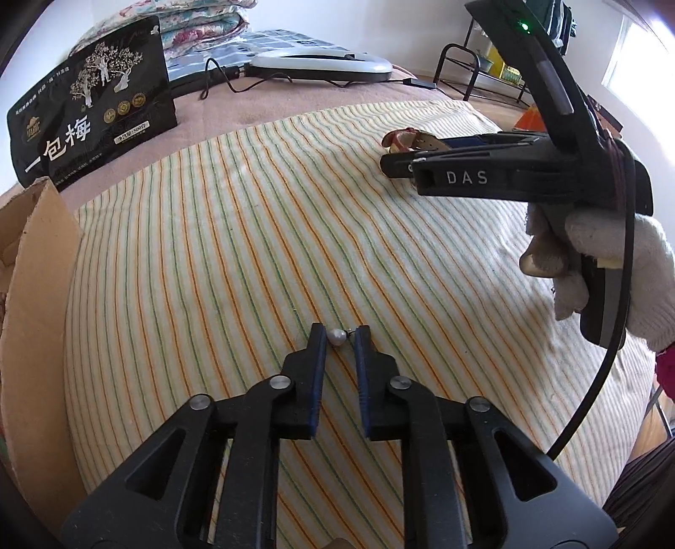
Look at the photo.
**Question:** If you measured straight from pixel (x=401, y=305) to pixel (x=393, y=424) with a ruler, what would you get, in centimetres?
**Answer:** 8.0 cm

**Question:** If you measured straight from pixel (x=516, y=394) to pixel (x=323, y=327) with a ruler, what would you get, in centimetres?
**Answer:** 12.2 cm

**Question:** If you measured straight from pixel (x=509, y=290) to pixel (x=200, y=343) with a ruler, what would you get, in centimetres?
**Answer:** 19.3 cm

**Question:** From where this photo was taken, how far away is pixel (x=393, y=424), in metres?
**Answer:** 0.063 m

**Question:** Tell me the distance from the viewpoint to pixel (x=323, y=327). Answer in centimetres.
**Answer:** 11.2 cm

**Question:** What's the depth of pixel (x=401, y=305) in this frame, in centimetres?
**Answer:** 13.7 cm

